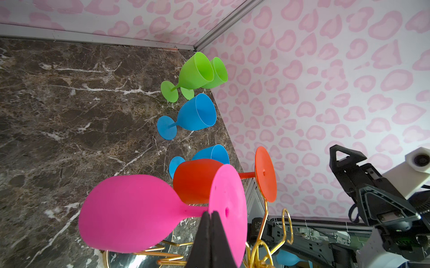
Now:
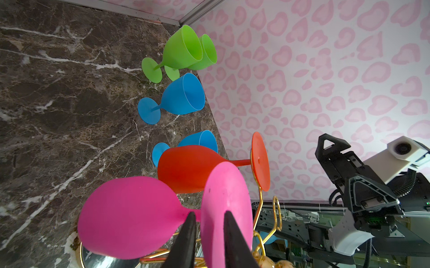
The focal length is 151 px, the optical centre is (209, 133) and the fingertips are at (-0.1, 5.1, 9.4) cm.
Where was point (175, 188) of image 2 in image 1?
[187, 199]
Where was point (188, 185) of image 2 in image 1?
[199, 196]
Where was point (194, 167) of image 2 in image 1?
[205, 179]
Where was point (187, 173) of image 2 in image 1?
[197, 185]
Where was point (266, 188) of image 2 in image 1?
[272, 199]
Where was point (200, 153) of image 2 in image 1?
[211, 166]
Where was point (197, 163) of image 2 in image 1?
[207, 175]
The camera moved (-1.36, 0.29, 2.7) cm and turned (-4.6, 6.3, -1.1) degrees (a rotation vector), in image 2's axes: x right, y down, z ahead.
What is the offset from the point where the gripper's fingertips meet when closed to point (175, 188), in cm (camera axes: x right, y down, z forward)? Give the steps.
In image 1: (187, 199)
Lens distortion: small
Without the rotation = (187, 199) rotated by (4.6, -6.3, 1.1) degrees = (170, 186)
Parallax in x = 170 - 175 = -5 px, too small to triangulate
Estimated depth ~ 24.5 cm
Right of the camera ~ -5.5 cm
Down from the camera ~ 8.3 cm
Offset = (right, down, depth) - fingertips = (-5.5, 8.3, 24.5) - (-0.1, 5.1, 9.4) = (-5.4, 3.2, 15.1) cm
Between the fingers? no
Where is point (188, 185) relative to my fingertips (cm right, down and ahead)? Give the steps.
In image 1: (199, 196)
Lens distortion: small
Without the rotation = (199, 196) rotated by (4.6, -6.3, 1.1) degrees = (182, 183)
Parallax in x = 182 - 188 = -6 px, too small to triangulate
Estimated depth ~ 23.9 cm
Right of the camera ~ -3.3 cm
Down from the camera ~ 7.7 cm
Offset = (right, down, depth) - fingertips = (-3.3, 7.7, 23.9) - (-0.1, 5.1, 9.4) = (-3.2, 2.6, 14.5) cm
Between the fingers? no
